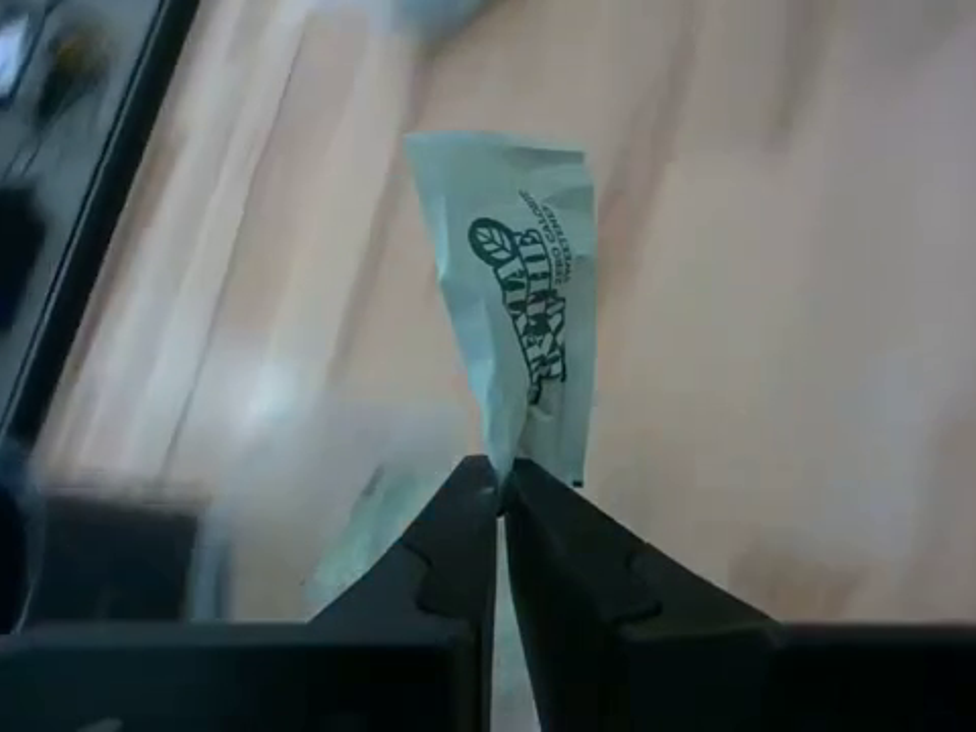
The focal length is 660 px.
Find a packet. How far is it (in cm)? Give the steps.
Position in the image: (505, 186)
Opposite edges: (490, 135), (581, 481)
Size in pixels = √((581 − 490)² + (481 − 135)²) = 358 px
Physical size ≈ 6.2 cm
Distance from the camera = focal length × physical size / size in pixels = 660 × 6.2 / 358 = 11.4 cm
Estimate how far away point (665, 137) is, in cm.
23.9
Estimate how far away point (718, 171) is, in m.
0.224
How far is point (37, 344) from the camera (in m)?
0.413
